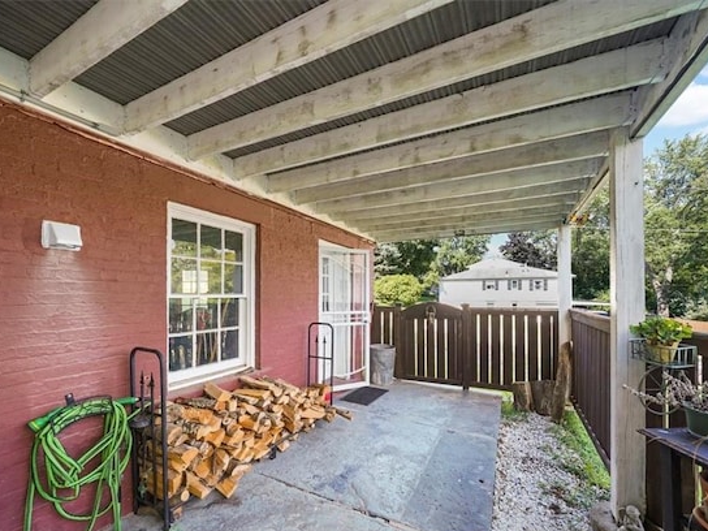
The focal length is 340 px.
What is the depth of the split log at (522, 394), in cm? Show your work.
Edge pixels: (521, 381), (524, 411)
True size ~ 40.8 cm
Size in the image = sqrt((524 - 521)**2 + (411 - 381)**2) = 30 px
Distance = focal length * true size / size in the image = 340 * 40.8 / 30 = 462.4 cm
